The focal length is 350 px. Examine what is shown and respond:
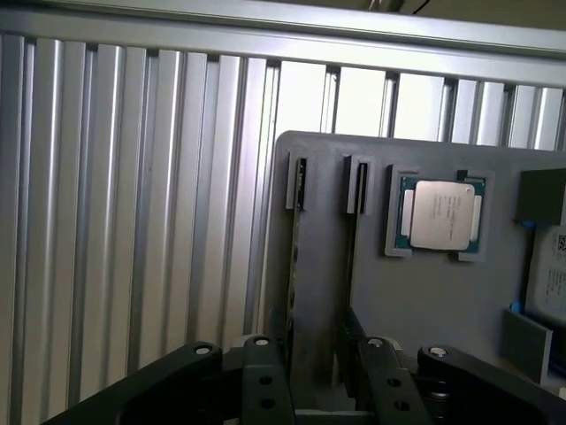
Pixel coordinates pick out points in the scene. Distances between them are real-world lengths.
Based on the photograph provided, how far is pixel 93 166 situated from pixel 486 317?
285mm

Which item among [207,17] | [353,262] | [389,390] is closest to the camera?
[389,390]

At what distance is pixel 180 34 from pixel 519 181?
24.4 cm

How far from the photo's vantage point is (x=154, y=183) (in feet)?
0.773

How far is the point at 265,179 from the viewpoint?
236mm

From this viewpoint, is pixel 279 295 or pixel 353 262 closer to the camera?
pixel 353 262

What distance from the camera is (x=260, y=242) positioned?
0.783 ft

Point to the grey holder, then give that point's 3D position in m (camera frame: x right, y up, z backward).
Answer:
(424, 300), at (0.095, -0.056, -0.231)

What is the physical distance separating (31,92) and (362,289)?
257 millimetres

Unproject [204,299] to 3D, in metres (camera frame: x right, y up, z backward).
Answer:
(-0.054, -0.057, -0.240)

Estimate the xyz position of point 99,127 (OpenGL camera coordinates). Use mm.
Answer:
(-123, 60, -233)

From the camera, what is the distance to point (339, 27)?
8.96 inches

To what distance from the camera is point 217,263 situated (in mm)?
239

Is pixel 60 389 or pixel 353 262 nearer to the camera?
pixel 353 262

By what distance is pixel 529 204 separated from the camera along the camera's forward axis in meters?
0.217

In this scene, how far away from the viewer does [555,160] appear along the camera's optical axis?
228 mm

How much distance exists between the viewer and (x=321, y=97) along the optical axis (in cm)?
23.2

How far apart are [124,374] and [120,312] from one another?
44 mm

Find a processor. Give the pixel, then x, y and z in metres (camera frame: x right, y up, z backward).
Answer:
(440, 214), at (0.098, 0.001, -0.214)
